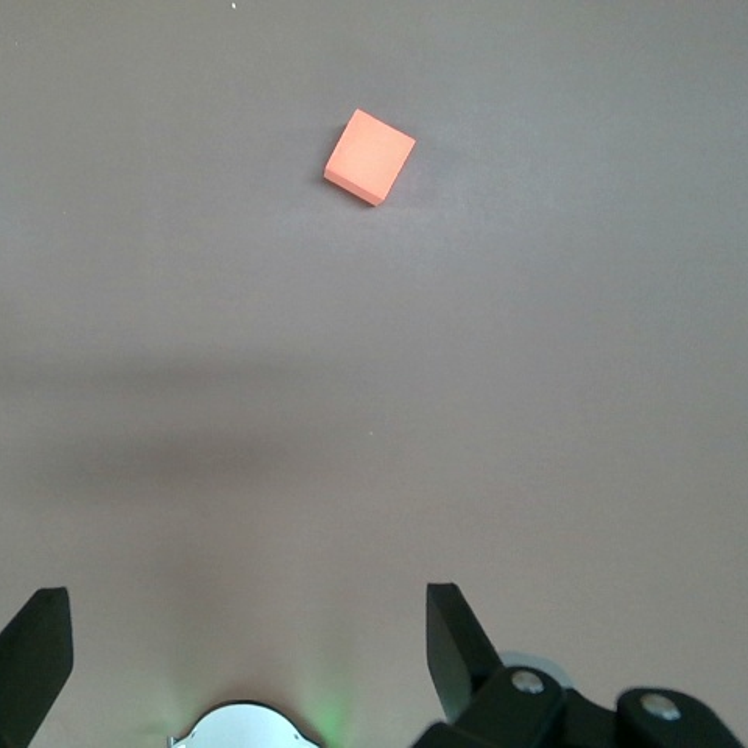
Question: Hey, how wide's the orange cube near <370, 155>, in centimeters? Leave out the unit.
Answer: 6

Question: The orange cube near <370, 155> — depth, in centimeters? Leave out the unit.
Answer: 55

